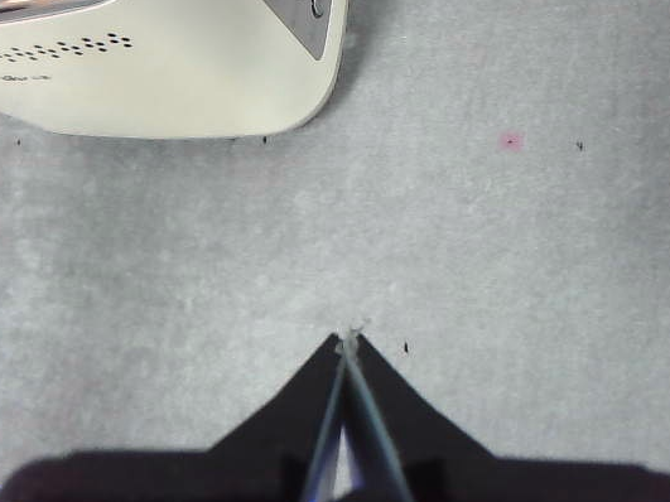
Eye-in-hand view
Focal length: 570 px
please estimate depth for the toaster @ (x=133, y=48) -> 246 mm
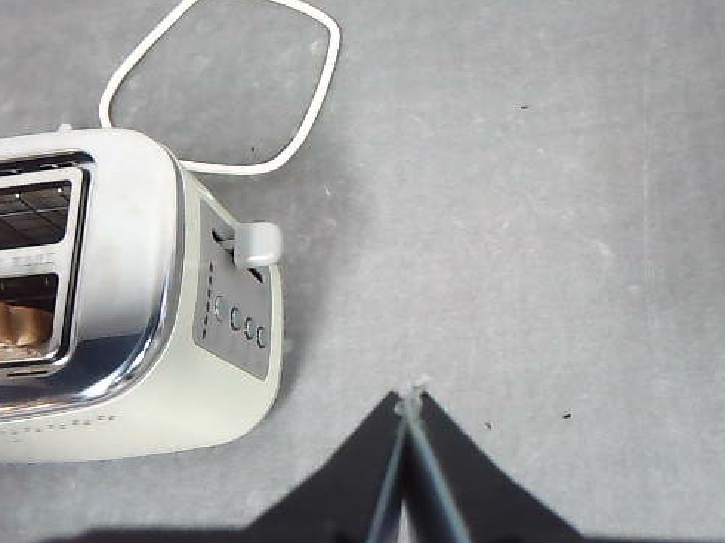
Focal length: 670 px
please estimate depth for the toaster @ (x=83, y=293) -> 339 mm
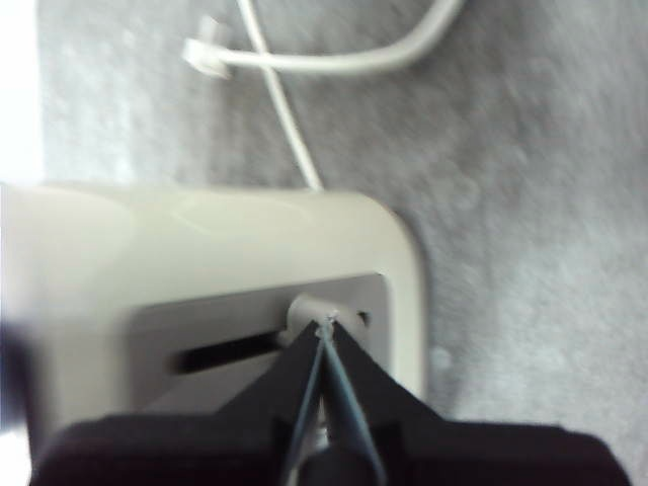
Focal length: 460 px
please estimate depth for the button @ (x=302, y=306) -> 153 mm
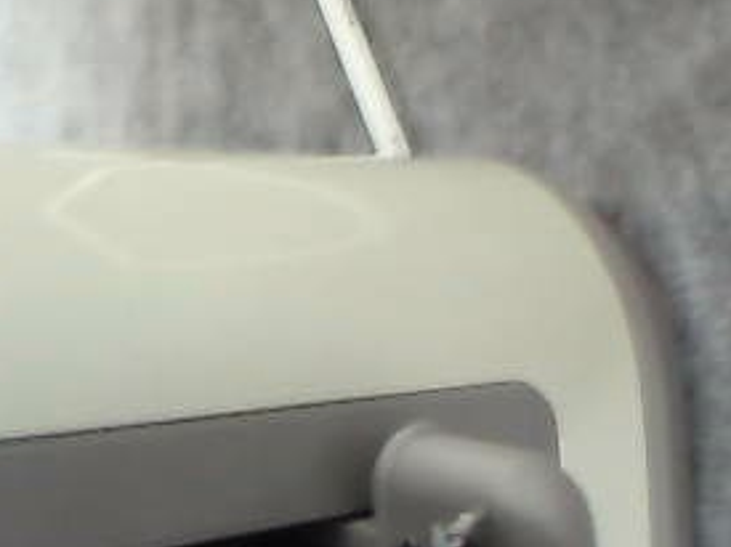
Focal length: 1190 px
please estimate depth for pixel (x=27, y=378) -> 131 mm
